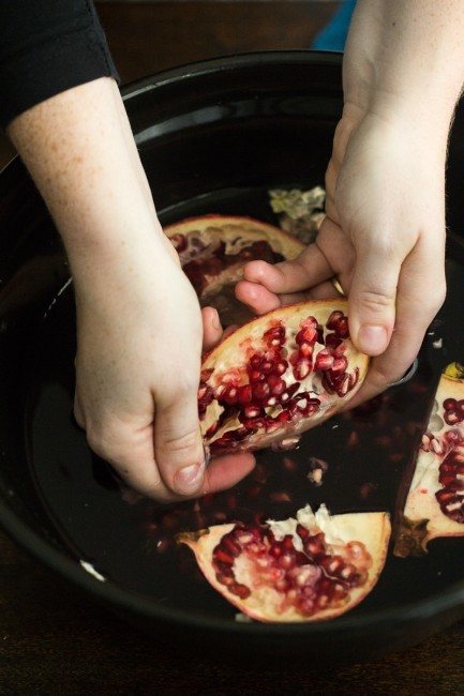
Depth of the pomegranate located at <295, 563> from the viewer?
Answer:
60.3 centimeters.
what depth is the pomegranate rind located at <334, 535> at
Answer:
61.1 centimeters.
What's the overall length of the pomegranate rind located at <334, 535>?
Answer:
8.8 centimeters.
